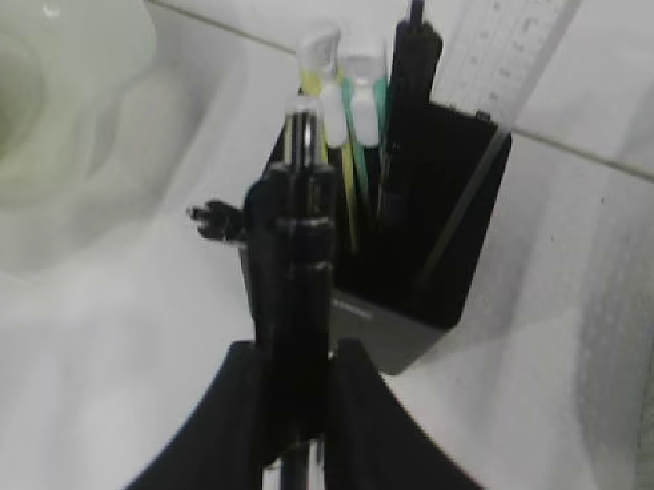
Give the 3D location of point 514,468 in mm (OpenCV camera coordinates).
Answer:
(79, 95, 287)

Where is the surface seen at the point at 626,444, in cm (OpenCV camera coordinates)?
(12.9, 8.5, 29.3)

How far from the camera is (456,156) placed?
236 mm

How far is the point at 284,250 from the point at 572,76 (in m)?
0.296

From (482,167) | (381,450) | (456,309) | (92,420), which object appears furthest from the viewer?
(92,420)

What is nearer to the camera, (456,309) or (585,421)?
(456,309)

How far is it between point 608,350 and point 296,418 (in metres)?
0.233

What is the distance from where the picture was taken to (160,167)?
326mm

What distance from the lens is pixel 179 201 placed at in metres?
0.320

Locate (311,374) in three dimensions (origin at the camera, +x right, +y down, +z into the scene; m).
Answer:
(-0.003, 0.022, 0.114)

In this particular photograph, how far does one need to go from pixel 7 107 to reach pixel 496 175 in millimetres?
250

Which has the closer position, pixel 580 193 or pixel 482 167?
pixel 482 167

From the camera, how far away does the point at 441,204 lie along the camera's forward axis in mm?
254

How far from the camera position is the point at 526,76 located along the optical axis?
20.4 cm

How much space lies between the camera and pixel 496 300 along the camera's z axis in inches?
12.22

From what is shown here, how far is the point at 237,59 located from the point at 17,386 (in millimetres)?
195

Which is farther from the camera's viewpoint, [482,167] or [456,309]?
[482,167]

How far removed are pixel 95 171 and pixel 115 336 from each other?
0.086 meters

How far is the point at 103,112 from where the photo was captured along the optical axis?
0.335 meters

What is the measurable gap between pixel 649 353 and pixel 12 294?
29.3cm

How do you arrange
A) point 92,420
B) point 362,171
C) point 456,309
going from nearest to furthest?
1. point 456,309
2. point 362,171
3. point 92,420

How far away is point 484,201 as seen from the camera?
0.219 m

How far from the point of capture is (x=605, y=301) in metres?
0.313
